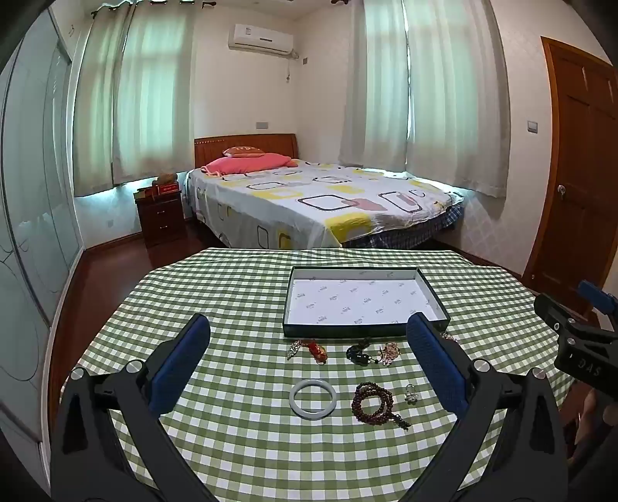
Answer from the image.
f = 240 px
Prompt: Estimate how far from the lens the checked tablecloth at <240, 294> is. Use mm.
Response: 541 millimetres

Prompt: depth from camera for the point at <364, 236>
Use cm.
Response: 89.9 centimetres

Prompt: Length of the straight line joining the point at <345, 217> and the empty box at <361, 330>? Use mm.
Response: 523 millimetres

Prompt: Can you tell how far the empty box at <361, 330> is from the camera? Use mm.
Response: 408 millimetres

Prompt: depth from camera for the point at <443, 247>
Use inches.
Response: 73.0 inches

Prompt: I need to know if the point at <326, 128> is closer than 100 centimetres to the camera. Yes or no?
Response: no

